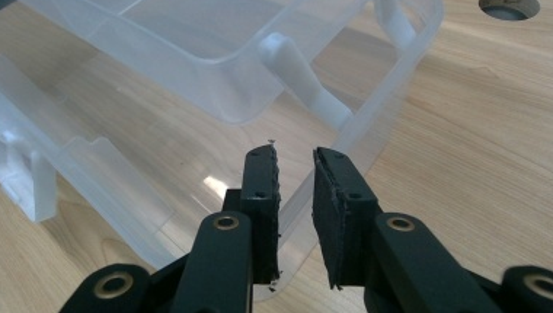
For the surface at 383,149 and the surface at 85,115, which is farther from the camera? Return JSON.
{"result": "surface at 85,115"}

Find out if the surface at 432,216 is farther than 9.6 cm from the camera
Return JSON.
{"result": true}

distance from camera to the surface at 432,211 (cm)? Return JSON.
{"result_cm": 20.5}

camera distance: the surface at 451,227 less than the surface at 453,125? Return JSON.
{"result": true}

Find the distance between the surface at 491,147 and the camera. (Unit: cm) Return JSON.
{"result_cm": 22.5}

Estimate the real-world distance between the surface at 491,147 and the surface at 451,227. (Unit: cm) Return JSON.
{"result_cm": 7.1}

